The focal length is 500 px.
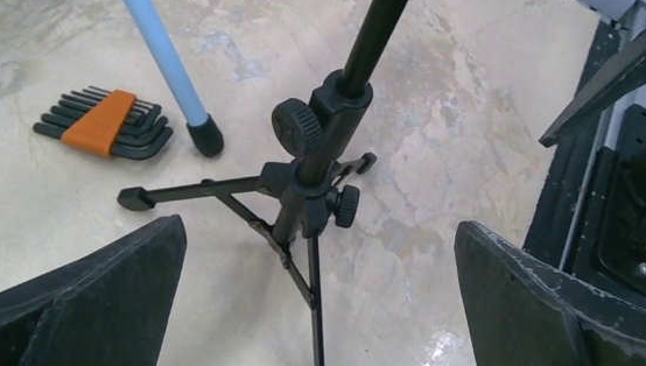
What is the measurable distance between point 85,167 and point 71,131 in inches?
0.93

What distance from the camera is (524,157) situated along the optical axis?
1.361 feet

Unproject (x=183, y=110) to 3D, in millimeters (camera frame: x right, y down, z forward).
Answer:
(-86, -45, 313)

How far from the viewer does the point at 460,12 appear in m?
0.489

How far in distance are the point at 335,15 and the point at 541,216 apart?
243 millimetres

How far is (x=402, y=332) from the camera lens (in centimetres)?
31.7

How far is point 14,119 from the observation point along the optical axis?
1.052ft

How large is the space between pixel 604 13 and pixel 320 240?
50.4 cm

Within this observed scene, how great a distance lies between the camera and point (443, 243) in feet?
1.165

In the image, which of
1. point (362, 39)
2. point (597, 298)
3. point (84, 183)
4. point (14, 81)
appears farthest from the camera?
point (14, 81)

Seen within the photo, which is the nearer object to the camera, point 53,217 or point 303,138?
point 303,138

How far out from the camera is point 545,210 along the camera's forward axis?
0.394m

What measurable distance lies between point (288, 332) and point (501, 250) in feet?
0.686

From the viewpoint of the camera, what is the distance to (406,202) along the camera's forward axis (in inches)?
14.33

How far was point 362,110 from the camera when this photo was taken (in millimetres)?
186

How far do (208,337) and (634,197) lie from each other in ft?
1.138

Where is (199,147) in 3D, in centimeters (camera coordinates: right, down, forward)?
(-8.0, -2.4, 33.0)

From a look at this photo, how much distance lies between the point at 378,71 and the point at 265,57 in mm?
96

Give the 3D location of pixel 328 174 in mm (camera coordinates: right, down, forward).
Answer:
(3, -4, 231)

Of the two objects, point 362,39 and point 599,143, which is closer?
point 362,39

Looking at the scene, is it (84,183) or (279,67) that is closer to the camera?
(84,183)

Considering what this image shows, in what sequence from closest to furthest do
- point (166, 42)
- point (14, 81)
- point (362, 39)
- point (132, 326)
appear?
point (132, 326) → point (362, 39) → point (166, 42) → point (14, 81)

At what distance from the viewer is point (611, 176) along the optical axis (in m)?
0.421
